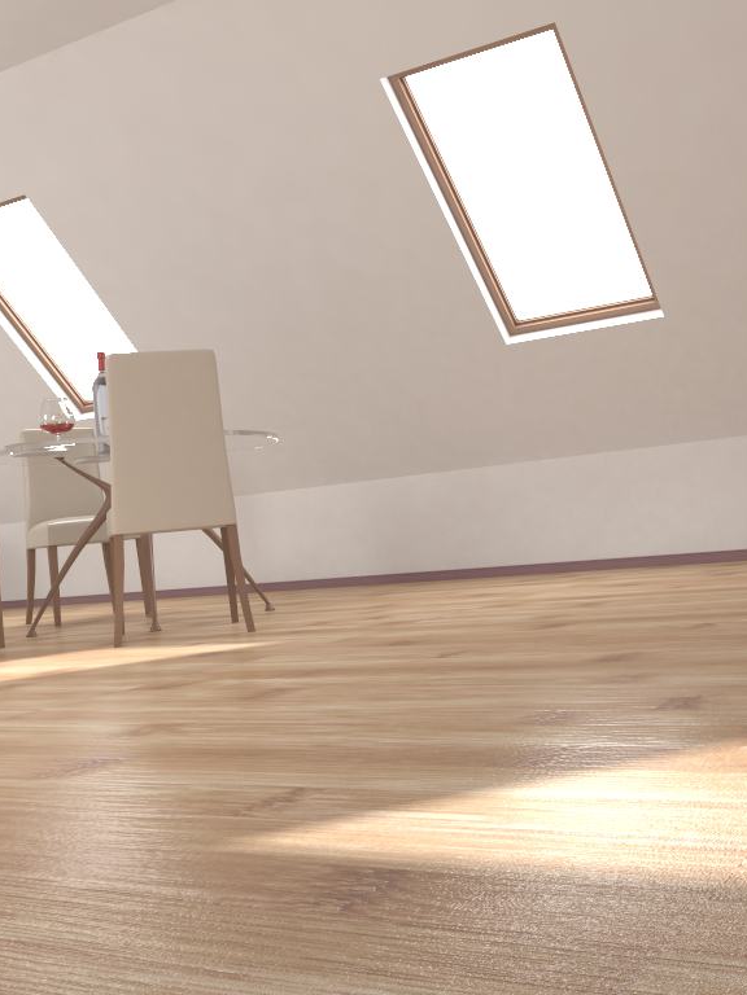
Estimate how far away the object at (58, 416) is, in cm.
457.3
